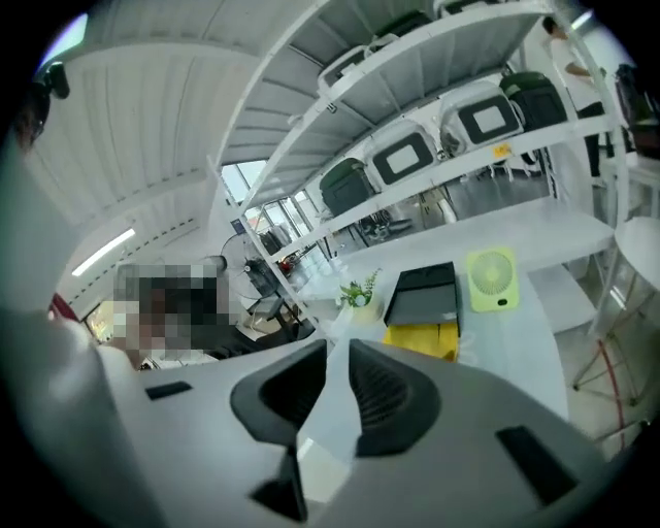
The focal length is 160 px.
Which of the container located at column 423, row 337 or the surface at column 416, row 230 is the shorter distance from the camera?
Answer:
The container located at column 423, row 337
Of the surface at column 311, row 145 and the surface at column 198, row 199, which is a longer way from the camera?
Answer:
The surface at column 198, row 199
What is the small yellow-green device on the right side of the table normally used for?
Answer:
It is a small fan, used for blowing air to keep people cool.
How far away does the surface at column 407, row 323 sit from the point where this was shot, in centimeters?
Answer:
39.7 cm
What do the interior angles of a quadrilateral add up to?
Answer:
360 degrees
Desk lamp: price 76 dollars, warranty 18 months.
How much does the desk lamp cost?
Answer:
The desk lamp costs 76 dollars.
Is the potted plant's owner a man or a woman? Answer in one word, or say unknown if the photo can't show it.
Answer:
Unknown
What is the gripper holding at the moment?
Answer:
The gripper isn't holding anything.
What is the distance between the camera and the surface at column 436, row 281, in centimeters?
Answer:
44.9 cm
